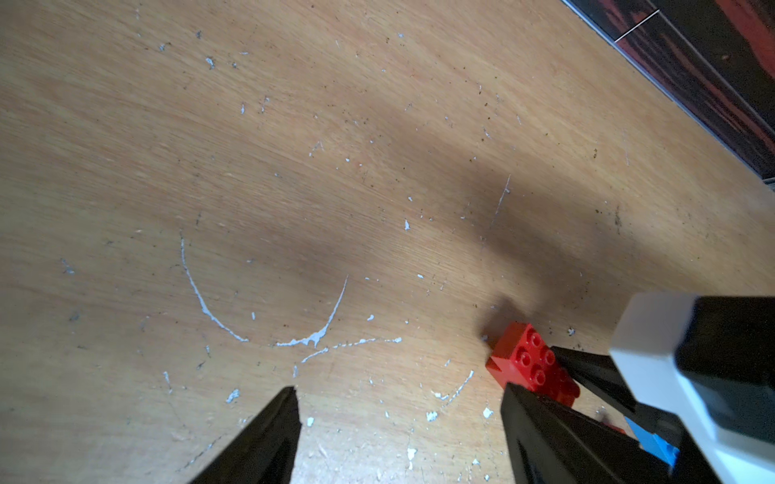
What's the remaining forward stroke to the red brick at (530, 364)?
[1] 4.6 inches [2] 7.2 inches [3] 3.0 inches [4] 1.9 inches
3
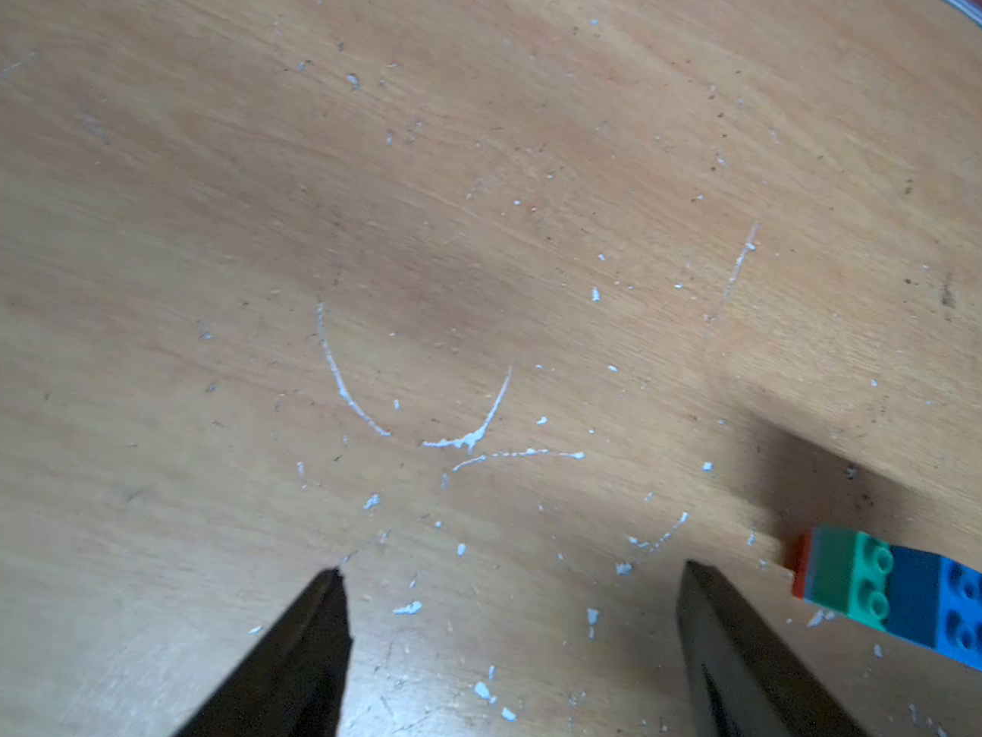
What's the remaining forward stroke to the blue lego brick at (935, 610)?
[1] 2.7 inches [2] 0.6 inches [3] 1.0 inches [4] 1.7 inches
1
